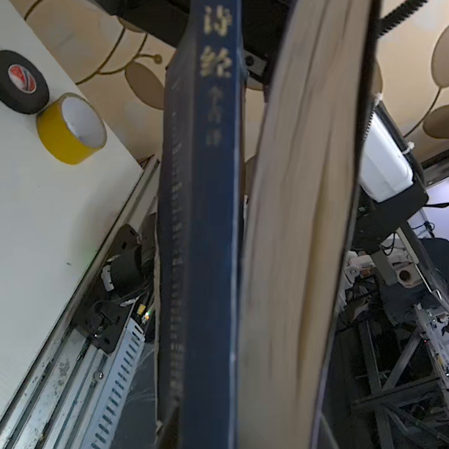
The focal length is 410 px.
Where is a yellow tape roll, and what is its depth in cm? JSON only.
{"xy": [72, 132], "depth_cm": 59.1}
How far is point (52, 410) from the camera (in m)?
0.453
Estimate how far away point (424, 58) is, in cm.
71.4
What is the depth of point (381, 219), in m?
0.489
